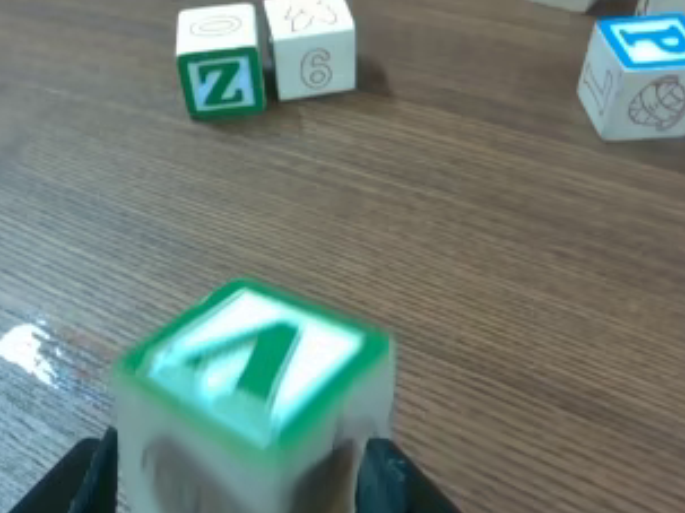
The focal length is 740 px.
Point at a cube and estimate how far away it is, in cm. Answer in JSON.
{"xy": [647, 73], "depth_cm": 22.9}
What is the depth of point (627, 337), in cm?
19.7
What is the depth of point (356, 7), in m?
0.328
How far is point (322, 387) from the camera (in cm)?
8.8
